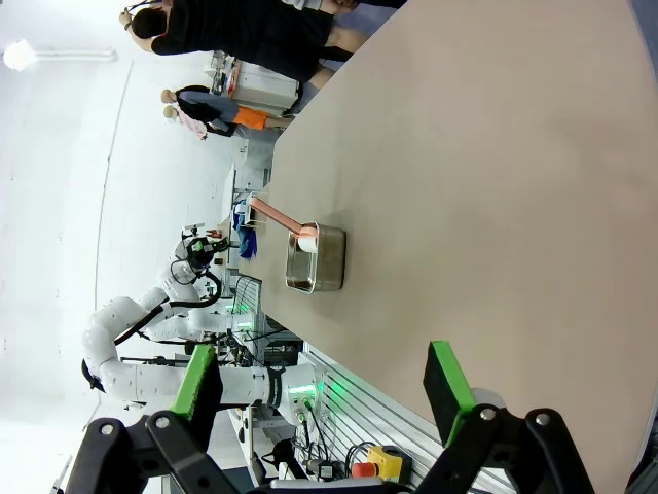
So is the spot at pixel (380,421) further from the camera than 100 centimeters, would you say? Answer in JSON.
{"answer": false}
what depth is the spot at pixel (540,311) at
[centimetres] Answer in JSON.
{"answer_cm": 28}
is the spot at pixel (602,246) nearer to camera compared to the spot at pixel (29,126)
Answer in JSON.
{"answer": true}
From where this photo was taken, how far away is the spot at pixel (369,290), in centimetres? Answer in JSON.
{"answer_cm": 56}
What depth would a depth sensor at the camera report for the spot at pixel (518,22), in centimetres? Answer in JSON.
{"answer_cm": 30}
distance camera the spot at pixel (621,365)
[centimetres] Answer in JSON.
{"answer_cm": 20}
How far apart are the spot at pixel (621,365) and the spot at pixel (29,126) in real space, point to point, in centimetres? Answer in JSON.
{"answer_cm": 659}
